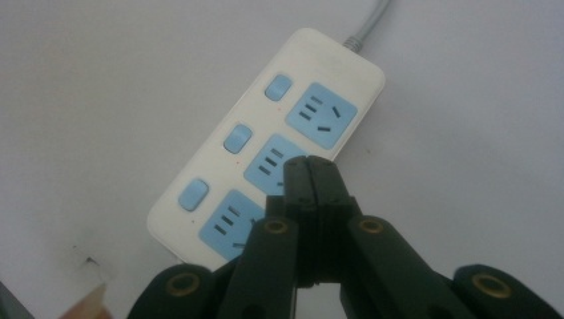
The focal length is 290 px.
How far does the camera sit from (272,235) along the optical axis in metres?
0.07

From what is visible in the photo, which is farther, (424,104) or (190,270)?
(424,104)

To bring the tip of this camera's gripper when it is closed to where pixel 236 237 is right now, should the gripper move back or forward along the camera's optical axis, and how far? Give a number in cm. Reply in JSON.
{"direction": "forward", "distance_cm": 4.9}

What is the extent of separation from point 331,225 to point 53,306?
0.663ft

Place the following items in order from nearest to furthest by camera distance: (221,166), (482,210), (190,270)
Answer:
1. (190,270)
2. (221,166)
3. (482,210)

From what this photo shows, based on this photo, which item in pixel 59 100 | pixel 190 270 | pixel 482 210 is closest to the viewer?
pixel 190 270

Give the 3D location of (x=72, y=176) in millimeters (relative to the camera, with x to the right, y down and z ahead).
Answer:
(-147, 12, 202)

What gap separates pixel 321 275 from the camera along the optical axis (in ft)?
0.27

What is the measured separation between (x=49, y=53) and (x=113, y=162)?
0.11 metres

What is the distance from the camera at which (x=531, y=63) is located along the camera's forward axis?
0.721ft

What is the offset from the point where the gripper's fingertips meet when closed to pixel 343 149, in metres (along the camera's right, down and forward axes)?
(0.035, -0.013, 0.092)

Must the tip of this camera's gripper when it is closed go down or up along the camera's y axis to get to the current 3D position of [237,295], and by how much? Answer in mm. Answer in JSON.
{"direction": "down", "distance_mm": 18}

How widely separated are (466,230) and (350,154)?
0.09m

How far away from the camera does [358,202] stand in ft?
0.64

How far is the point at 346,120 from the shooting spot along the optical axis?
17.8 cm

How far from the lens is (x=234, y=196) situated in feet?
0.55

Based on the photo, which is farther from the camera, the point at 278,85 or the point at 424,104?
the point at 424,104

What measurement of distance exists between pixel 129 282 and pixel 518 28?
34.1cm

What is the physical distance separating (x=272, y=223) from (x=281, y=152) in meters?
0.10

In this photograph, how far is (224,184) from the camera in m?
0.17

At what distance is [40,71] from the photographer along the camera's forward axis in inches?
8.70

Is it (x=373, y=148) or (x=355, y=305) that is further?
(x=373, y=148)

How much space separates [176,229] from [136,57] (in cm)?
14.3

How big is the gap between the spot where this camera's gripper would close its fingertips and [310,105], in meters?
0.08

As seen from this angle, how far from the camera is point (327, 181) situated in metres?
0.09

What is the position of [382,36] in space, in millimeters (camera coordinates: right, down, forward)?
(79, -96, 225)

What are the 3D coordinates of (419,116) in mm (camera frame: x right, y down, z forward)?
(101, -31, 210)
